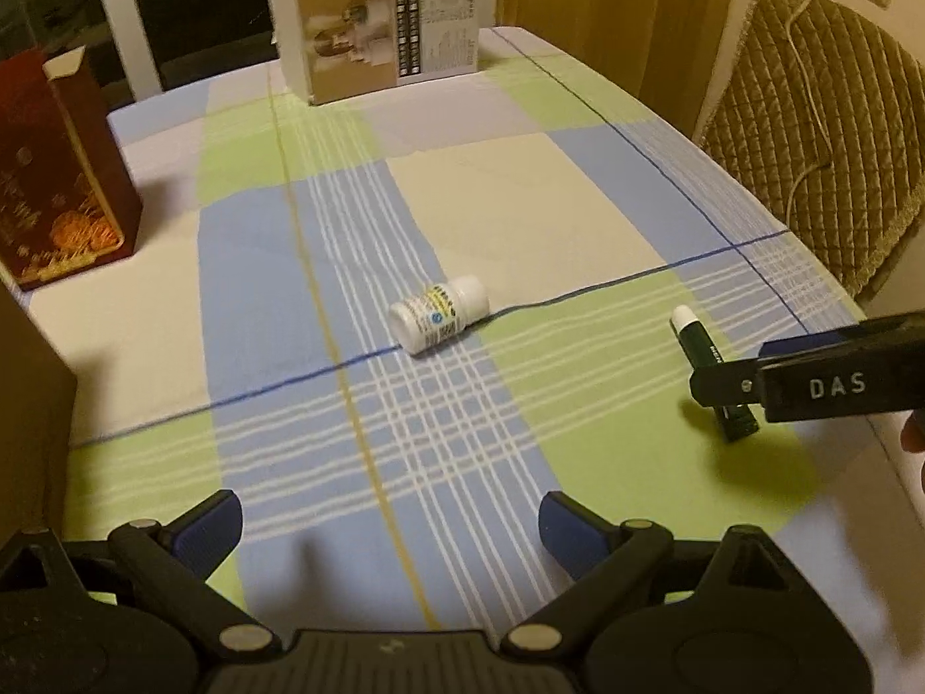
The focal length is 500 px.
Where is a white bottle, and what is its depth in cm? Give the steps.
Position in the image: (436, 313)
Opposite edges: (392, 335), (485, 290)
Apparent span = √((485 − 392)² + (335 − 290)²) = 103 px
True span ≈ 5.3 cm
Depth = focal length × true span ÷ apparent span = 500 × 5.3 ÷ 103 = 25.7 cm
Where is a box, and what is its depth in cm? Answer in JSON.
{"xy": [360, 24], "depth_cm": 36.1}
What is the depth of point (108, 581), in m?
0.080
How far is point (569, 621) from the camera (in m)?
0.064
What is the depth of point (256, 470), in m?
0.221
